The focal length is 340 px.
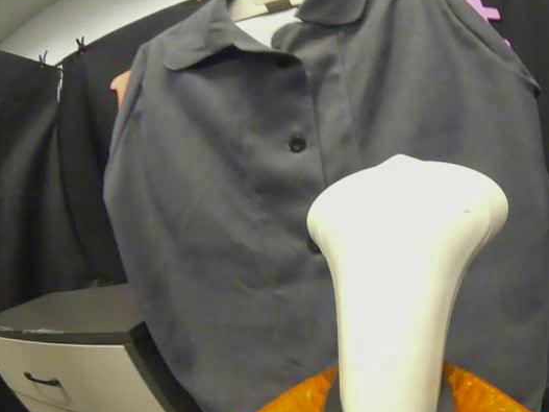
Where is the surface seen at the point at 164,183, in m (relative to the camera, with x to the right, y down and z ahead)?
(-0.116, -0.027, 0.340)

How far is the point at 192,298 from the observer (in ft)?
1.096

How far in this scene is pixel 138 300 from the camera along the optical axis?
1.157ft

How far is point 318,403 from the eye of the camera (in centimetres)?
10.1

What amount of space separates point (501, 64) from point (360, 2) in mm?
173

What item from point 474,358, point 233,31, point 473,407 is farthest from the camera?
point 233,31

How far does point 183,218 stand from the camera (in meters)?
0.333

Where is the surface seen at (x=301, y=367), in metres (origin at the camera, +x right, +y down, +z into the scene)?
(0.016, 0.177, 0.297)

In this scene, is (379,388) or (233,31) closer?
(379,388)

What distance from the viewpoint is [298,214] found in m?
0.303

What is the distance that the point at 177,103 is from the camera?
33.7 centimetres

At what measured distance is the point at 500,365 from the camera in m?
0.239

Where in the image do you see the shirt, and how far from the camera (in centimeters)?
(270, 192), 30.9 centimeters

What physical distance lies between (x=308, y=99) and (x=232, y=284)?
20.8 cm

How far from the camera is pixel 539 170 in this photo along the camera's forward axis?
252 millimetres

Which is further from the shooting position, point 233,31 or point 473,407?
point 233,31

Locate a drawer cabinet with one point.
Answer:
[78,369]

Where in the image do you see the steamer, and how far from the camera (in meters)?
(396, 307), 0.107 meters

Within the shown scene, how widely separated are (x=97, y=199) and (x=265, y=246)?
111.7cm

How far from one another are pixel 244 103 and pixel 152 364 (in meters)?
0.352
